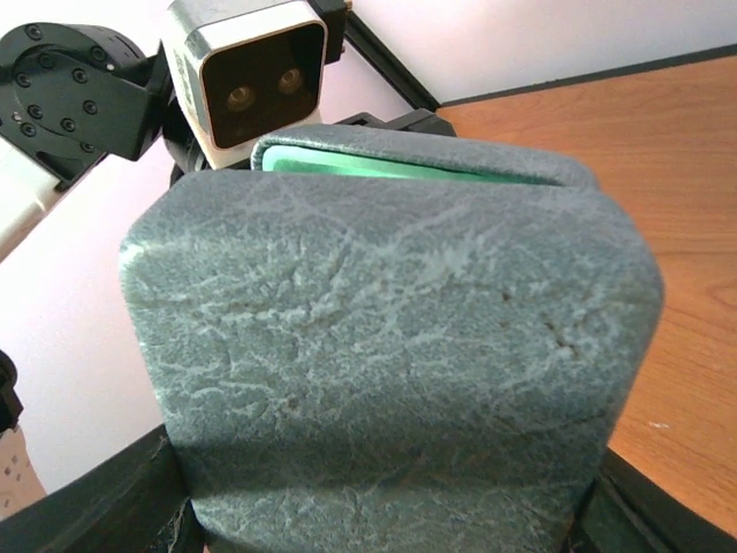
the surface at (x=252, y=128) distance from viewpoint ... 15 cm
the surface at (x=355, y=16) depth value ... 68 cm
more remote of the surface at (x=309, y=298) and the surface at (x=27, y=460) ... The surface at (x=27, y=460)
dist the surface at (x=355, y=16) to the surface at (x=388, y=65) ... 9 cm
